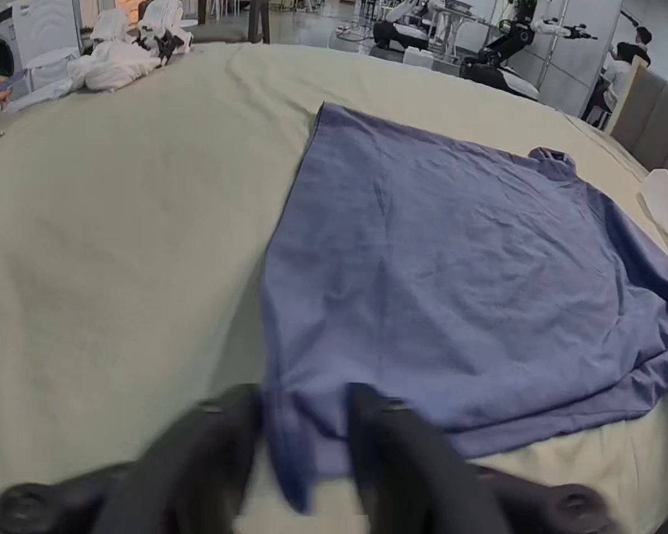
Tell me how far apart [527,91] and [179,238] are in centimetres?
291.3

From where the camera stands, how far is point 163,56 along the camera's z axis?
606 millimetres

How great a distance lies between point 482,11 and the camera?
3813 mm

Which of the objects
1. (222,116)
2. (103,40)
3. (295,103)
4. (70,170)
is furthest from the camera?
(103,40)

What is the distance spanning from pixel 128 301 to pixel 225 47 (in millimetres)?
904

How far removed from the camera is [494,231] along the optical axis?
0.323 meters

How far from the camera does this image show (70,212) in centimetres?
24.3

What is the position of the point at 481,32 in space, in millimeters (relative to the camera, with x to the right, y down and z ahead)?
(2515, -3730, 3859)

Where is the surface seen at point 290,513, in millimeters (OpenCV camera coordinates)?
(-20, 136, 140)

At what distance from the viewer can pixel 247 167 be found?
327 mm

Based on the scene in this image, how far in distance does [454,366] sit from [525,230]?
0.731 feet

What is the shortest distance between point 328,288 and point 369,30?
5.214 meters

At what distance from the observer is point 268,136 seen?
37.9 cm

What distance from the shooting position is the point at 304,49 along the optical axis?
79.2 centimetres

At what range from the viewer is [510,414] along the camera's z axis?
7.32 inches

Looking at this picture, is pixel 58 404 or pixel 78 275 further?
pixel 78 275

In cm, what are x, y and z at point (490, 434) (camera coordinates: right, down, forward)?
(10.7, 11.2, 17.9)

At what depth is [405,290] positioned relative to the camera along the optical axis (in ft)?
0.810

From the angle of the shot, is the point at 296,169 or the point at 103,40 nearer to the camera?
the point at 296,169

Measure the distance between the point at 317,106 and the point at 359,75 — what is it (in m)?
0.266

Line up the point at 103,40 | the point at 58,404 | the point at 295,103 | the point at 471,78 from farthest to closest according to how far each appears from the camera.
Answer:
the point at 471,78, the point at 103,40, the point at 295,103, the point at 58,404

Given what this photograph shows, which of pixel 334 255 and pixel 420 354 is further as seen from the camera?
pixel 334 255

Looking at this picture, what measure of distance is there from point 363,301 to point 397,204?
13.2 centimetres
